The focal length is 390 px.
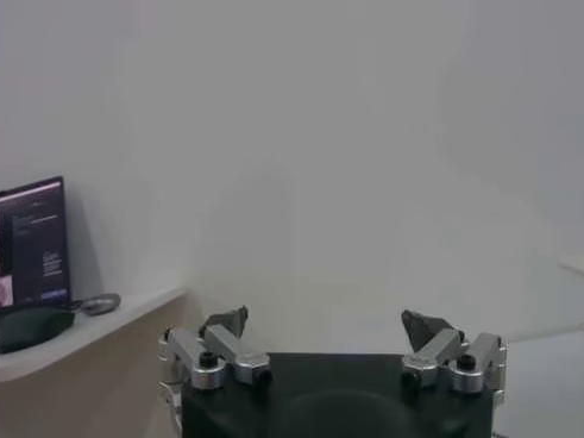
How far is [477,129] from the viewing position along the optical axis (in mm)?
614

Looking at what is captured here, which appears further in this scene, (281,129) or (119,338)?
(119,338)

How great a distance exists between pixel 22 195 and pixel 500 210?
88.1 cm

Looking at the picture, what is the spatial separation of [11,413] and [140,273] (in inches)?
17.49

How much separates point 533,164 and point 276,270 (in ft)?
1.506

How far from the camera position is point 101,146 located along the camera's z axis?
2.531 feet

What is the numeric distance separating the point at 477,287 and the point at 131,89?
2.345 feet

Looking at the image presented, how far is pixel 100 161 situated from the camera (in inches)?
30.46

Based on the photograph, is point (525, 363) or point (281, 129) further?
point (281, 129)

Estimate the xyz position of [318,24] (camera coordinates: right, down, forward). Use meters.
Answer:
(0.045, -0.330, 0.663)

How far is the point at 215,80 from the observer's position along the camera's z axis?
2.331 ft

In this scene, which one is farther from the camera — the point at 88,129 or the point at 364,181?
the point at 88,129

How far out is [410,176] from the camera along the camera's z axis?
0.642 metres

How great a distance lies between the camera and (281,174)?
692 mm

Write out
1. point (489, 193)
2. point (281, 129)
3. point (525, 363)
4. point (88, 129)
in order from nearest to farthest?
point (525, 363) → point (489, 193) → point (281, 129) → point (88, 129)

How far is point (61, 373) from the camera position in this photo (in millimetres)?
818

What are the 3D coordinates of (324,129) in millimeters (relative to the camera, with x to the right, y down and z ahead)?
(56, -154, 671)

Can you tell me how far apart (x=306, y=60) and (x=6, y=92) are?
619mm

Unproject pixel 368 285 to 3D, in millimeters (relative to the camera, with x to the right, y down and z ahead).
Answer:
(132, 114, 669)

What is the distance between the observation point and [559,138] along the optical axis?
0.586m

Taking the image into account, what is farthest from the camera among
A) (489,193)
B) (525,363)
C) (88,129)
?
(88,129)

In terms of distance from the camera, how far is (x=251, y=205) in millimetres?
708

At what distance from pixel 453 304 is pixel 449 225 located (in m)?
0.132
